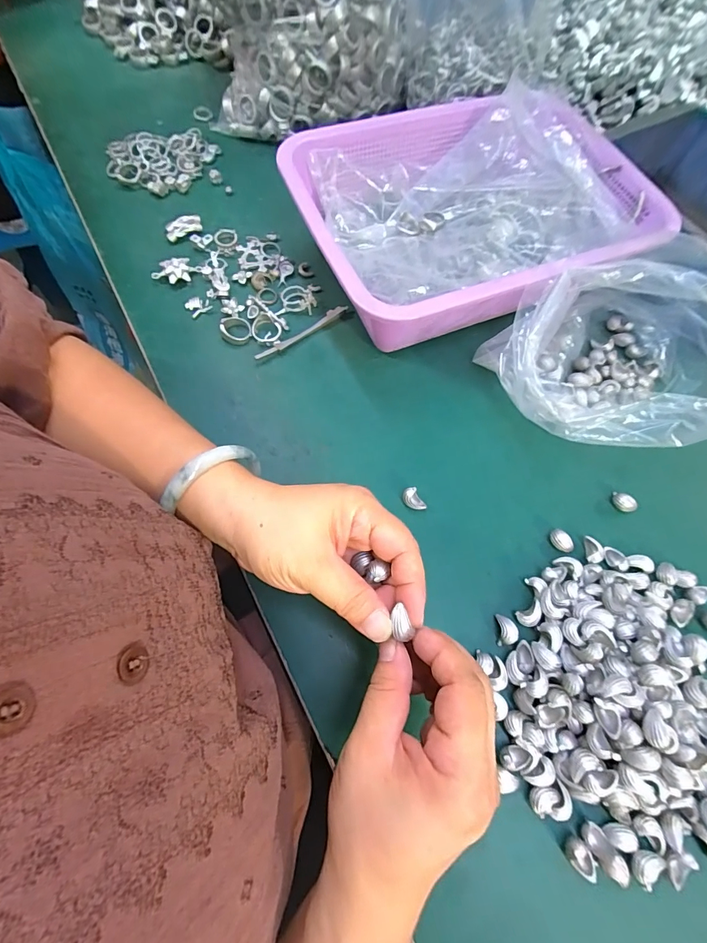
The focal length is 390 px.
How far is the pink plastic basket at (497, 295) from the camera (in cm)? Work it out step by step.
Edges: (330, 270), (639, 169)
True span ≈ 30.3 cm
Apparent span = √((639 - 330)² + (270 - 169)²) = 325 px
Depth = focal length · true span / apparent span = 390 · 30.3 / 325 = 36.4 cm
